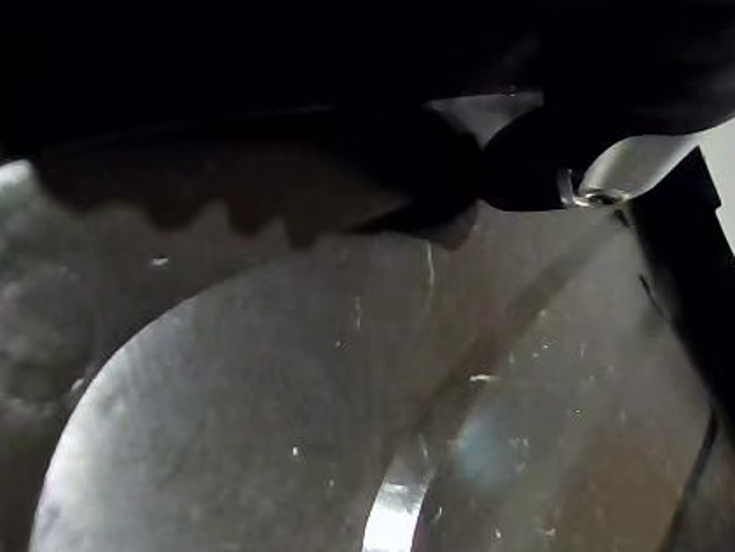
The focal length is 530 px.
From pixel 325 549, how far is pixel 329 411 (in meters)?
0.023

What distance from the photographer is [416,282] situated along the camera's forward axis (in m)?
0.113

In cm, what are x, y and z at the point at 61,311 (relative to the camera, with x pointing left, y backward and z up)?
(5.8, -9.8, -0.7)

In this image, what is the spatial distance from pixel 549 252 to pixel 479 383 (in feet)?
0.122

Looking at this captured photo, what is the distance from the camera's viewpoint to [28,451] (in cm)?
9.2

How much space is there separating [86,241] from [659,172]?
106 mm

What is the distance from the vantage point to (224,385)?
0.298 feet

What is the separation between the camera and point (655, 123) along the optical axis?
3.10 inches

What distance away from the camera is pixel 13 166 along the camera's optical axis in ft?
0.303

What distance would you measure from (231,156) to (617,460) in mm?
116

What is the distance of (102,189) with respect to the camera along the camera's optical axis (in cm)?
10.1

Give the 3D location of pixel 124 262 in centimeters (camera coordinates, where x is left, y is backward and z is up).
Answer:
(4.8, -10.2, 0.3)

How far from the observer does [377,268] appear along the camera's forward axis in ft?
0.360

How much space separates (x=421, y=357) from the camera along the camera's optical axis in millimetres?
108

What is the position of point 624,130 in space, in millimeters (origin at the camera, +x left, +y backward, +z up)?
(-39, -82, 23)

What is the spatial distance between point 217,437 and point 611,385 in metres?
0.099

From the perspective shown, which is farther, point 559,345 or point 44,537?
point 559,345

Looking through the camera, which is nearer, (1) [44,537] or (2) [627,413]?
(1) [44,537]

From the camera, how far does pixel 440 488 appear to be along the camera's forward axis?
0.107 meters

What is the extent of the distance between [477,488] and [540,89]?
0.077 metres
